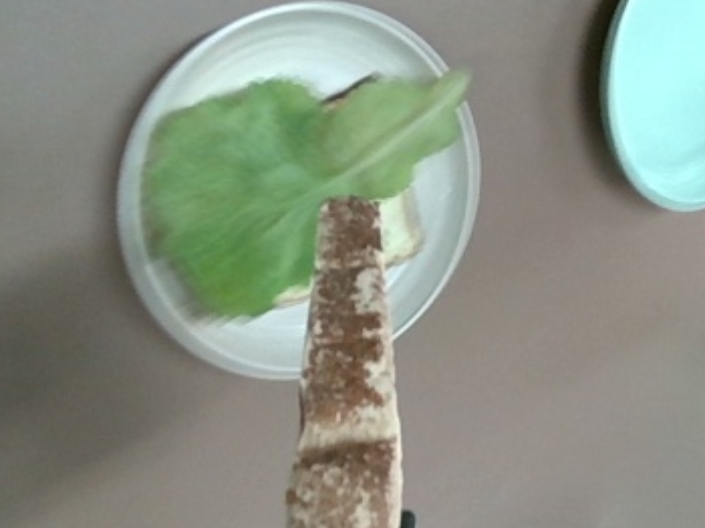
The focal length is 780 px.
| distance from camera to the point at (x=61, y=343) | 399 millimetres |
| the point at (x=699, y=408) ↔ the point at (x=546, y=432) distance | 181 millimetres |
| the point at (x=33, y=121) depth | 366 millimetres |
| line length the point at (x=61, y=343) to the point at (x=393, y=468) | 303 millimetres |
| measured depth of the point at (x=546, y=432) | 582 millimetres |
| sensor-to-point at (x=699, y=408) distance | 668 millimetres |
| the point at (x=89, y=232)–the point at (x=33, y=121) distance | 58 millimetres |
